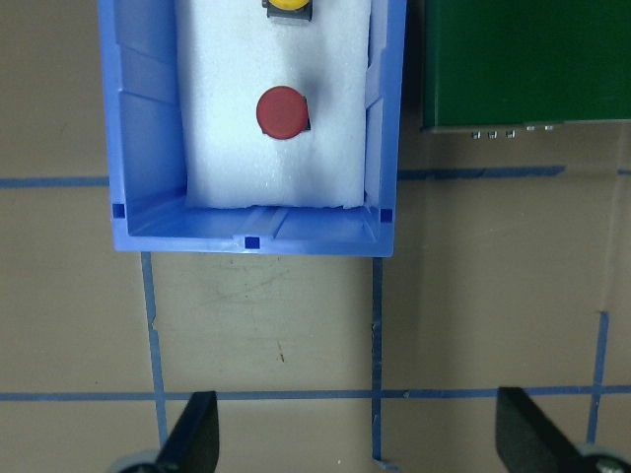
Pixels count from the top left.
Question: Alignment to the white foam at (235, 53), two components please: lateral and vertical. Measure in cm.
Answer: 8.7 left; 19.0 up

Question: Shift the hand to face the red cap at (281, 108): how much over and up or down? Measure in cm.
Answer: 4.1 left; 13.1 up

Question: Along the approach direction, how far is the red cap at (281, 108) past the fingertips? Measure in cm. Digits only.
Answer: 18.8

Question: how far ahead along the gripper direction is the white foam at (235, 53)
Measure in cm. Digits only.
Answer: 26.0

